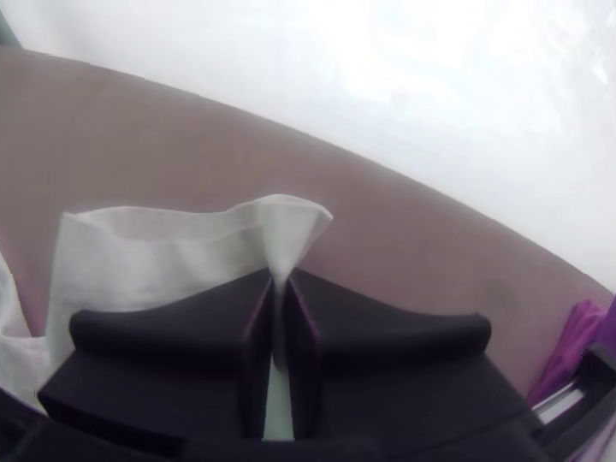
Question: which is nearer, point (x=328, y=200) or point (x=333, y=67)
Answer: point (x=328, y=200)

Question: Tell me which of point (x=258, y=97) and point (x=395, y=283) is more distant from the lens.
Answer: point (x=258, y=97)

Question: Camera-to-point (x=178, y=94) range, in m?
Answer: 0.15

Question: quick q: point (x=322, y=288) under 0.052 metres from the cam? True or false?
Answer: false

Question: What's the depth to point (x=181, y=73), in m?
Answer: 0.16

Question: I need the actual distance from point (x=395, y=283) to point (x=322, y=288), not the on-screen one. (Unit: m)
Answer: 0.07

